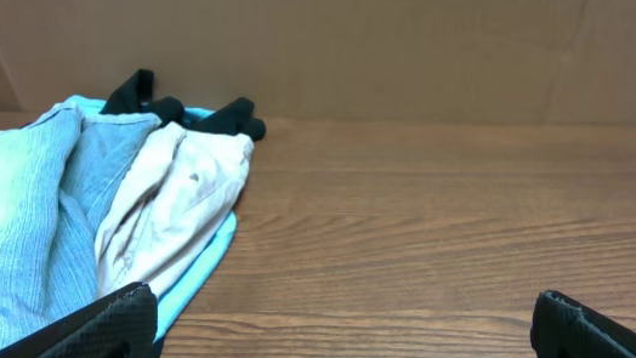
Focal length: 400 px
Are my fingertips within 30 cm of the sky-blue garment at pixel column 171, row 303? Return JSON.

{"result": true}

